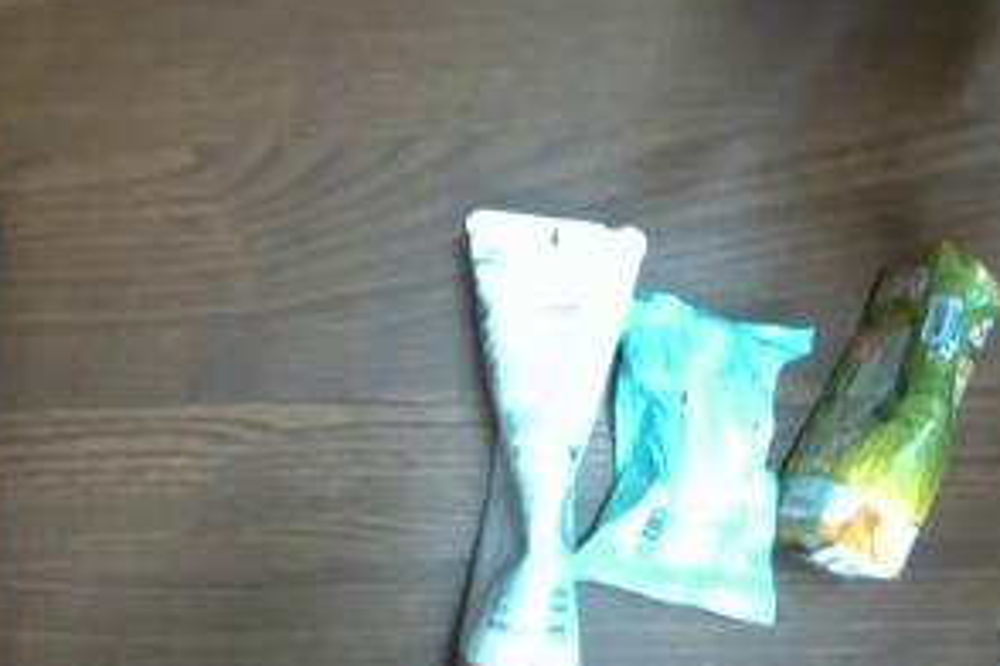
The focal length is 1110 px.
What's the yellow-green packet's width? Answer in cm. Number only.
5.6
how long the yellow-green packet in real life
Answer in cm. Number only.
13.7
